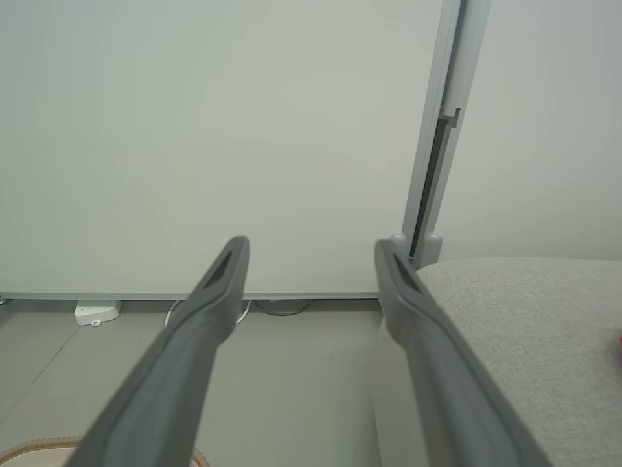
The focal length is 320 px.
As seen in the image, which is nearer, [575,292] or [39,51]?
[575,292]

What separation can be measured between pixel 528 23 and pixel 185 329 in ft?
2.158

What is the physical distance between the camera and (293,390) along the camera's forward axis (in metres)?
0.618

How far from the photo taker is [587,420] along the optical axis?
215 millimetres

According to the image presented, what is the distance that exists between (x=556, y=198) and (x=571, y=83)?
229 millimetres

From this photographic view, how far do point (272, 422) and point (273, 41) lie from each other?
641 mm

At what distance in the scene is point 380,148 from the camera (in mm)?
580

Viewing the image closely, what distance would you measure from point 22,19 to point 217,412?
2.353ft

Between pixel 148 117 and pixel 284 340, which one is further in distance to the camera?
pixel 284 340

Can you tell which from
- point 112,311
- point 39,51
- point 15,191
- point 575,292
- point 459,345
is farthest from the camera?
point 112,311

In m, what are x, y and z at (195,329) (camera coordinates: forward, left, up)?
(0.073, 0.026, -0.022)

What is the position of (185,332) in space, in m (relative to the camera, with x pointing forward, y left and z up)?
(0.071, 0.028, -0.022)

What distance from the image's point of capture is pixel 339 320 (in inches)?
30.85

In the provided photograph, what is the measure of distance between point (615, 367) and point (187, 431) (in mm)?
339

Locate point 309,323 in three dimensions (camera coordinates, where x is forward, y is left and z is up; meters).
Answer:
(0.770, 0.004, -0.219)

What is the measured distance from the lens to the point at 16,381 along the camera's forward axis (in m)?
0.607

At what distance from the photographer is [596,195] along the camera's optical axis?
0.636 meters

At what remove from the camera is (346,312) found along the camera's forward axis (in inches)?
31.66

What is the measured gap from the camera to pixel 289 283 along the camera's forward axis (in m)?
0.730

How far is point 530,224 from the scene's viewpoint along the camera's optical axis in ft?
2.203

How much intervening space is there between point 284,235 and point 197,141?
247 millimetres

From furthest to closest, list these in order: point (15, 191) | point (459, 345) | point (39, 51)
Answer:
point (15, 191) → point (39, 51) → point (459, 345)
